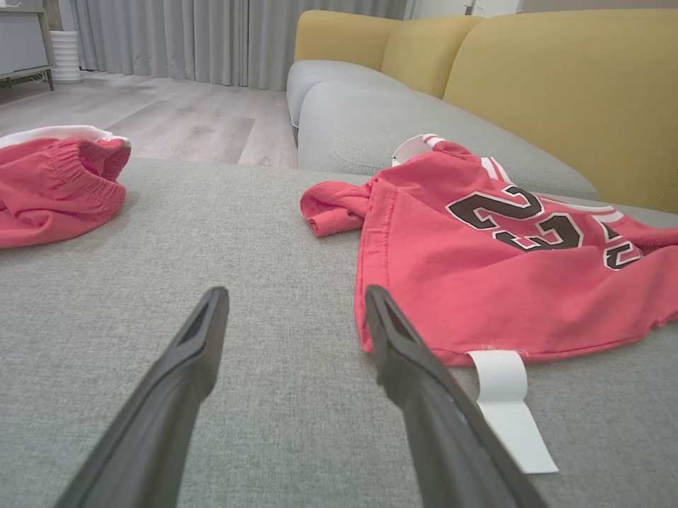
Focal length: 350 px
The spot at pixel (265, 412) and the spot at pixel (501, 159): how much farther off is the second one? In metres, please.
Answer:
0.57 meters
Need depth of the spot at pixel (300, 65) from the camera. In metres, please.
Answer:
2.25 meters
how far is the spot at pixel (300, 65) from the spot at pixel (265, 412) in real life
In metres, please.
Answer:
2.47 meters
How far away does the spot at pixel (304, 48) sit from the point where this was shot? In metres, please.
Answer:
2.61 meters
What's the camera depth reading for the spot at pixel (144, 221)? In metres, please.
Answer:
0.26 meters
